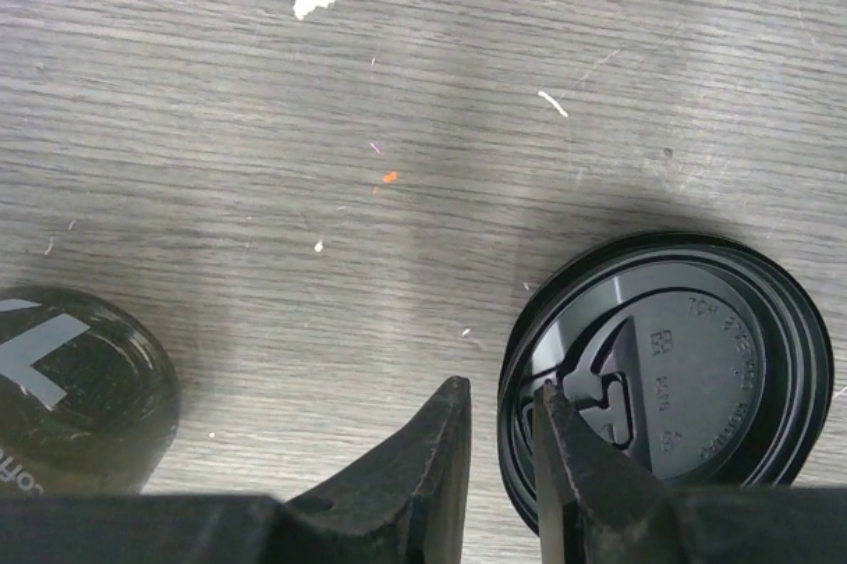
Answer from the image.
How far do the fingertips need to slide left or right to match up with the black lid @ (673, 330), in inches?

right 1.8 in

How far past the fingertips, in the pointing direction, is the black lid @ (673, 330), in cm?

~2.0 cm

